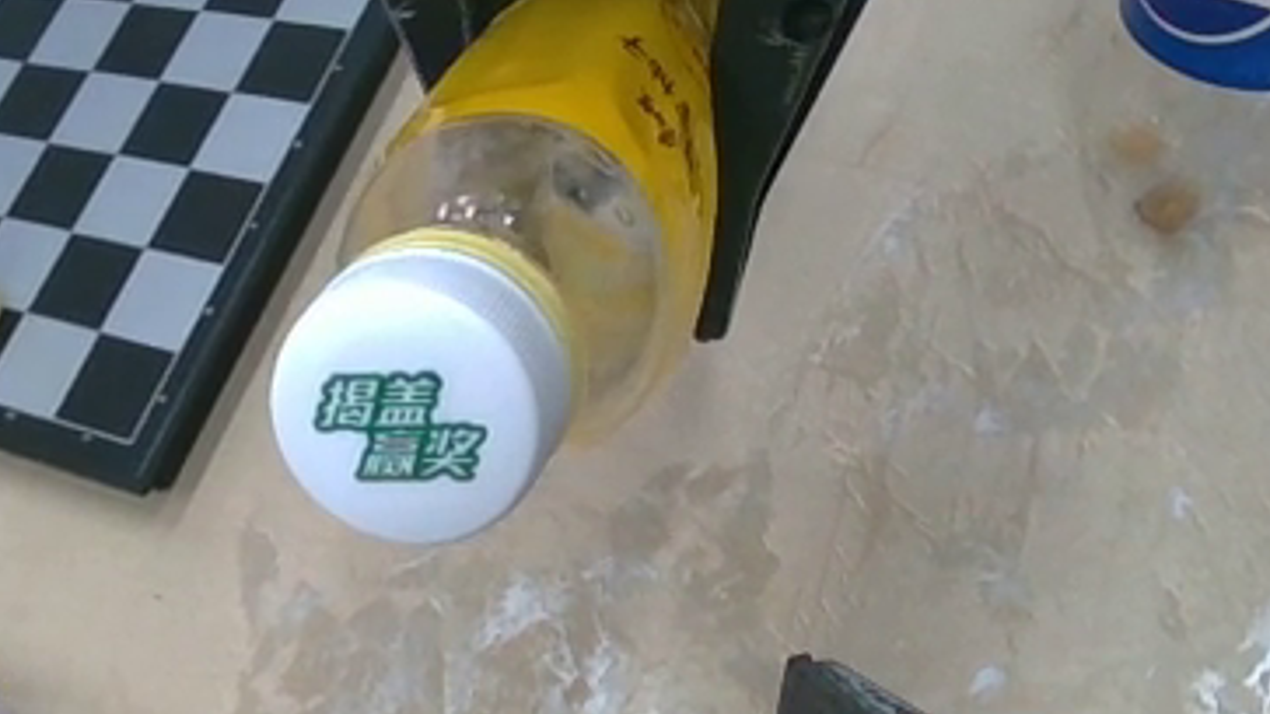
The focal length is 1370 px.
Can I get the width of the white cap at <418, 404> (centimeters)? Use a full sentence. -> A grasp on the white cap at <418, 404> requires a jaw opening of about 3.2 cm.
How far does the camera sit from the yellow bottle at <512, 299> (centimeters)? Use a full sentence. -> The camera sees the yellow bottle at <512, 299> at a depth of 14.3 cm.
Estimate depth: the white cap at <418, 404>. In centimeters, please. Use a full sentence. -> The depth of the white cap at <418, 404> is 14.2 cm.
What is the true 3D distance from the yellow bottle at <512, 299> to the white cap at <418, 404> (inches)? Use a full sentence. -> The white cap at <418, 404> lies at a distance from the yellow bottle at <512, 299> of about 0.6 in.
